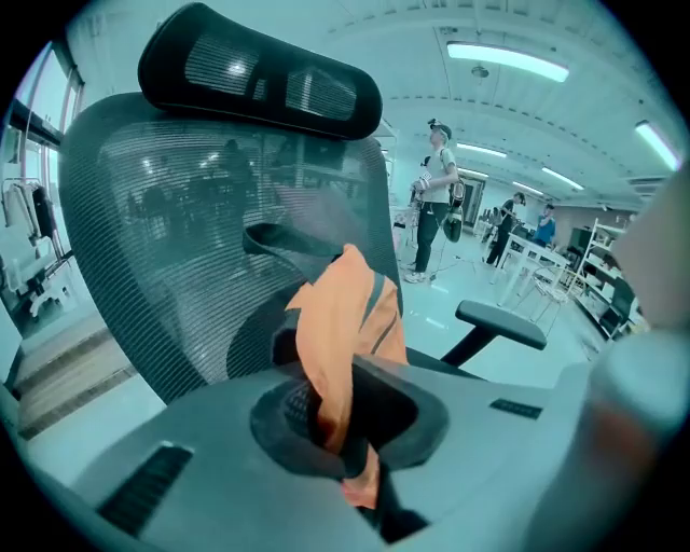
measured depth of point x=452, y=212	153 cm
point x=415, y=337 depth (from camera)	111 cm
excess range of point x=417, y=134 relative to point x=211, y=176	318 cm
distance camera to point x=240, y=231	17 cm
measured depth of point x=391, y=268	36 cm
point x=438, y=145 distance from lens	127 cm
